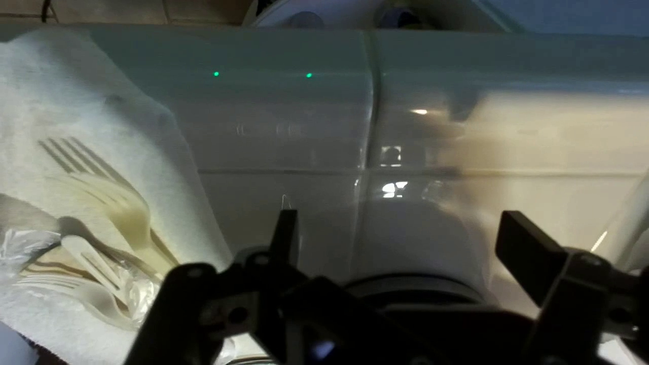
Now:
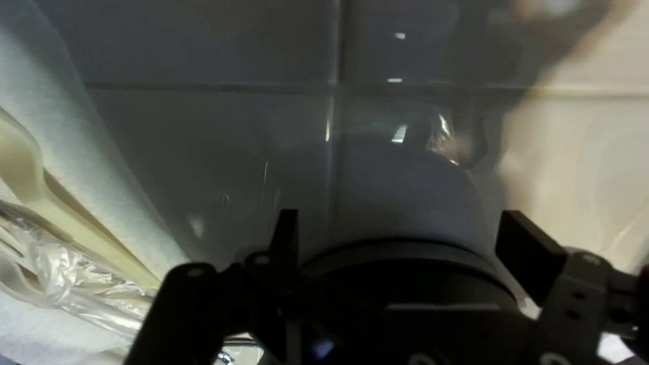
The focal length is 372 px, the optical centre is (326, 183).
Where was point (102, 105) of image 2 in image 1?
[201, 183]
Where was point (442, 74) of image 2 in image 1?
[436, 163]
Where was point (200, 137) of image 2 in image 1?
[265, 203]
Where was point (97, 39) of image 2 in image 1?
[208, 145]
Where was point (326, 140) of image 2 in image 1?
[355, 204]
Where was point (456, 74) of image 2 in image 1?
[445, 163]
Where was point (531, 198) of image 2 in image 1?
hidden
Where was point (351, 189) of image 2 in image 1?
[370, 238]
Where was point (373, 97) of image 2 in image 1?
[388, 177]
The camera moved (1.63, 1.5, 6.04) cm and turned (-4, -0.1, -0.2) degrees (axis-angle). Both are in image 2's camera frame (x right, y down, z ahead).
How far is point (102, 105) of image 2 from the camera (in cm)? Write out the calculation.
Match in image 1: (201, 183)
Lens distortion: small
Without the rotation = (201, 183) rotated by (4, 0.1, 0.2) degrees = (201, 157)
Parallax in x = 201 - 102 = 99 px
Pixels from centre = 201 - 326 = -125 px
Depth = (focal length × move right - pixels from centre × move ahead) / parallax = (372 × 1.63 - (-125) × 6.04) / 99 = (606.36 - (-755)) / 99 = 1361.36 / 99 = 13.8 cm
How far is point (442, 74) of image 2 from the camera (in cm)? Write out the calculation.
Match in image 1: (436, 163)
Lens distortion: small
Without the rotation = (436, 163) rotated by (4, 0.1, 0.2) degrees = (438, 137)
Parallax in y = 137 - 74 = 63 px
Pixels from centre = 137 - 183 = -46 px
Depth = (focal length × move down - pixels from centre × move ahead) / parallax = (372 × 1.5 - (-46) × 6.04) / 63 = (558 - (-277.84)) / 63 = 835.84 / 63 = 13.3 cm
